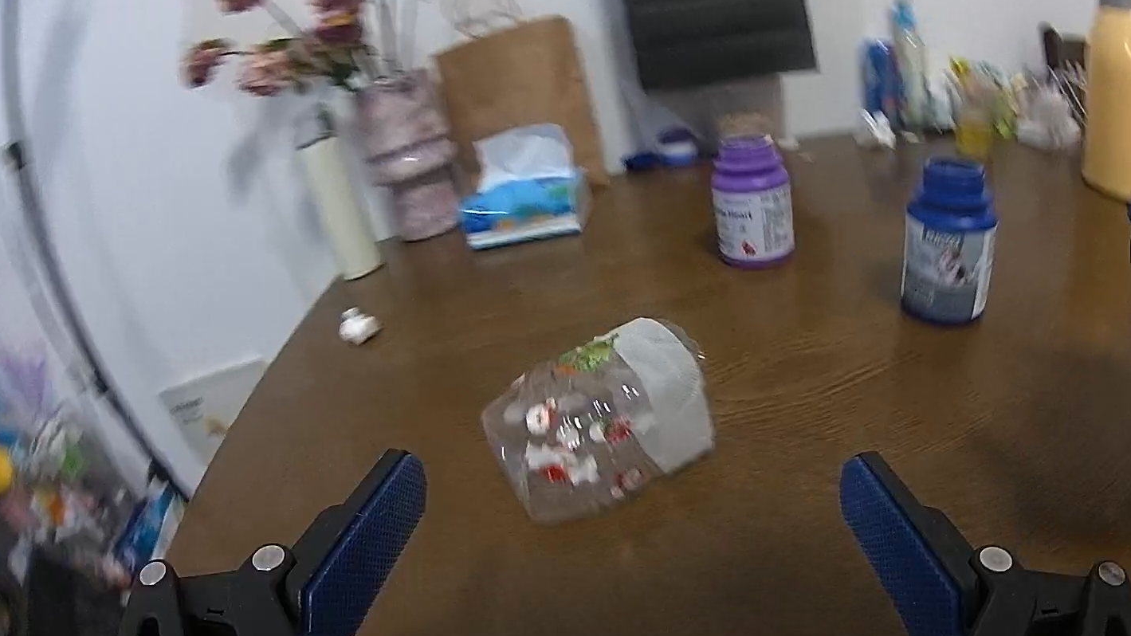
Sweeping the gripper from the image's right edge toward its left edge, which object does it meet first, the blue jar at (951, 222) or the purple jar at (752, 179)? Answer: the blue jar
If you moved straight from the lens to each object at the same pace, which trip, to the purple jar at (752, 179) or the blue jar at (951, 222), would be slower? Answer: the purple jar
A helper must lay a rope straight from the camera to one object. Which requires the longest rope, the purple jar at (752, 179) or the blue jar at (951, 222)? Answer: the purple jar
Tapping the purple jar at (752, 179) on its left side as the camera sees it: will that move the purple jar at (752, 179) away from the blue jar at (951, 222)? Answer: no
